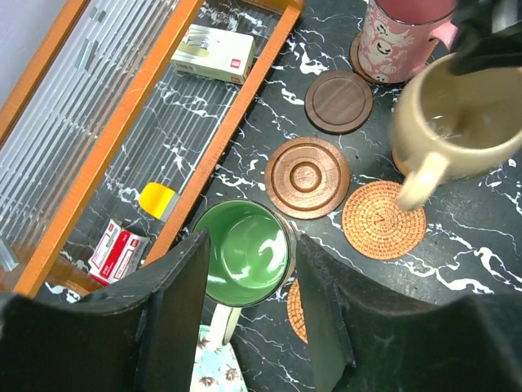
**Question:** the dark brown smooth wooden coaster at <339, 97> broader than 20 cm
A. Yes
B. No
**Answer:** B. No

